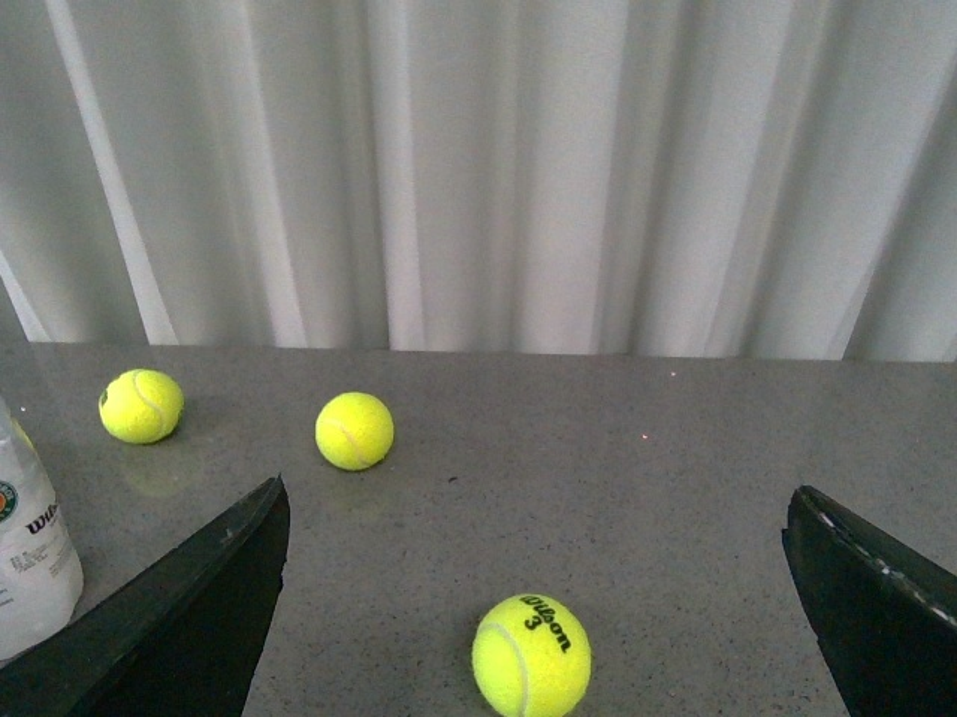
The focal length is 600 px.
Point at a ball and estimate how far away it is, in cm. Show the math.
Position in the image: (530, 649)
Edge pixels: (473, 655), (589, 655)
Span in pixels = 589 - 473 = 116 px
True span ≈ 6.4 cm
Depth = focal length · true span / span in pixels = 600 · 6.4 / 116 = 33.1 cm
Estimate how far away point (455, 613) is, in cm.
40.1
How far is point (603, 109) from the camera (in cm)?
56.7
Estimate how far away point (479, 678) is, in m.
0.327
